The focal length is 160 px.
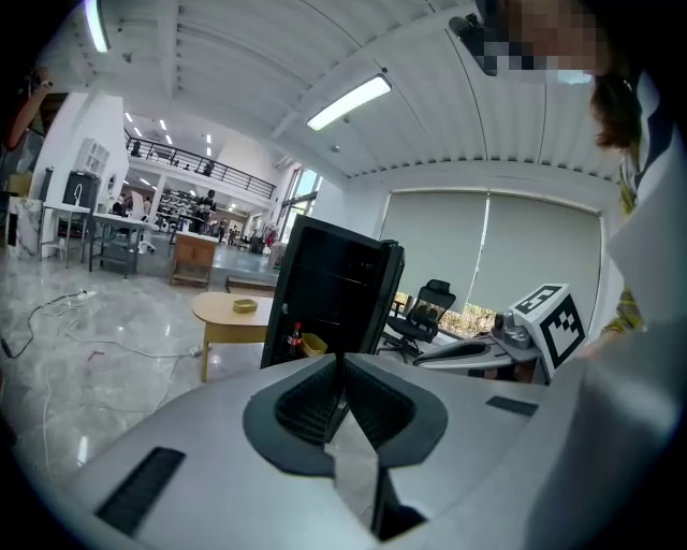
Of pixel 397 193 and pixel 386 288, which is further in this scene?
pixel 397 193

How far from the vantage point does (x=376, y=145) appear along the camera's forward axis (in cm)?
215.5

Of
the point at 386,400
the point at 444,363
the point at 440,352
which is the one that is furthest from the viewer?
the point at 440,352

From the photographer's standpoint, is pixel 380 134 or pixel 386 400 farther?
pixel 380 134

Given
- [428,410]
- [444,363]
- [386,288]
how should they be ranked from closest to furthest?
[428,410]
[444,363]
[386,288]

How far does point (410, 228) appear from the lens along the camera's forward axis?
2553 millimetres

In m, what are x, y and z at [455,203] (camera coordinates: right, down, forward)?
(1.727, -1.090, 2.063)

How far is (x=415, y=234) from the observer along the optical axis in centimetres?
247.1

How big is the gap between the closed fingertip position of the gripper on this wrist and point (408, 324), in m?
2.143

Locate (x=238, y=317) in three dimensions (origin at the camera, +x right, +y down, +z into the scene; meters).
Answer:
(-0.618, 0.254, 0.858)

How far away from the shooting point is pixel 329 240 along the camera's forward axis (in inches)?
23.24

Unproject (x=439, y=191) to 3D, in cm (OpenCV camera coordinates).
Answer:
(158.5, -135.9, 224.4)

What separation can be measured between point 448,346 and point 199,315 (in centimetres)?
106.4

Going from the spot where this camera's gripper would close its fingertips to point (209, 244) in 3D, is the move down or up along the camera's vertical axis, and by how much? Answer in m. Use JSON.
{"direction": "up", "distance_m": 0.477}

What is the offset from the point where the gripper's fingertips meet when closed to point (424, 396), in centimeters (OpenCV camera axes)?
(2.7, -0.2, -5.5)

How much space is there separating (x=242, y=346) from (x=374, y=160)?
3.377m

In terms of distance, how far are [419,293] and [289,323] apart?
80.28 inches

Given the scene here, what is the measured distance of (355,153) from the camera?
2.489m

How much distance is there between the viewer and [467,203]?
1.938 m

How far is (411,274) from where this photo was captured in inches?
96.36

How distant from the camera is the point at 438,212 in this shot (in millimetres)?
2242

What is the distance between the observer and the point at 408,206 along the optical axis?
2618 millimetres

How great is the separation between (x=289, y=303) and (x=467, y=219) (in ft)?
8.393

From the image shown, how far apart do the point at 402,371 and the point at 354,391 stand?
3.8 centimetres

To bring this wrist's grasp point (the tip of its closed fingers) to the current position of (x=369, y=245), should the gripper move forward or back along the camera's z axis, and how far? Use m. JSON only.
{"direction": "forward", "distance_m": 0.476}

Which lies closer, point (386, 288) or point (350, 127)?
point (386, 288)

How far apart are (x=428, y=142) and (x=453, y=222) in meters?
1.218
